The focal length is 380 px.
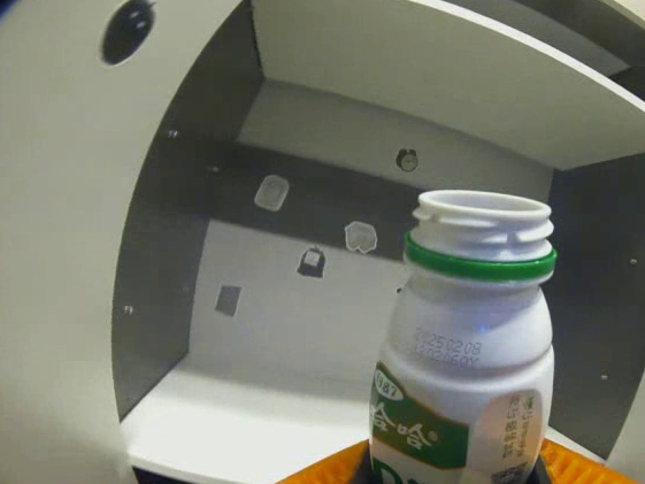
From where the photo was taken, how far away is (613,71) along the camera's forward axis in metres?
0.38

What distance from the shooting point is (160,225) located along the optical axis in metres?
0.31

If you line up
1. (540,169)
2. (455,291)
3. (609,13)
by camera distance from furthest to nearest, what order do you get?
(540,169) → (609,13) → (455,291)

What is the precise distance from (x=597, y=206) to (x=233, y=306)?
52.7 cm

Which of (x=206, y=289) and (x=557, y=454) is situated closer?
(x=557, y=454)

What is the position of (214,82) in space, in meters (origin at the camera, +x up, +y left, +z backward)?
(0.164, 0.113, -0.305)

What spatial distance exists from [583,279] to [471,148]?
10.83 inches

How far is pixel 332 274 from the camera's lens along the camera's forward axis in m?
0.50

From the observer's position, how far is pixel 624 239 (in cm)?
32.7

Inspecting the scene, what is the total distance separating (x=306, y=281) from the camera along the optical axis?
0.50m

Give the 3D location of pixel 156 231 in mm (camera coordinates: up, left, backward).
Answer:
(12, 149, -303)

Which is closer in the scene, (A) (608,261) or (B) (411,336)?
(B) (411,336)

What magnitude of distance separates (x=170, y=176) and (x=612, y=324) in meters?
0.49

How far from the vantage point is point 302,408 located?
38.6 cm

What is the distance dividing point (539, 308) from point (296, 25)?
1.286 ft

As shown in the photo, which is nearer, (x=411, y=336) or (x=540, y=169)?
(x=411, y=336)

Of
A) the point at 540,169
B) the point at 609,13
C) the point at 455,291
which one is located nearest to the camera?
the point at 455,291

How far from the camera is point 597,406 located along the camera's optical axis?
294 millimetres

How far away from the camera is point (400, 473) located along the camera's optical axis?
87 millimetres

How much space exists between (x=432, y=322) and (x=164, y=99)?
22.2 centimetres

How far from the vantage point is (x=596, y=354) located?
326 millimetres

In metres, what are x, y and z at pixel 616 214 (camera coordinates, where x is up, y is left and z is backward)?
(0.048, -0.362, -0.352)

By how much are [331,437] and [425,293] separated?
1.067ft
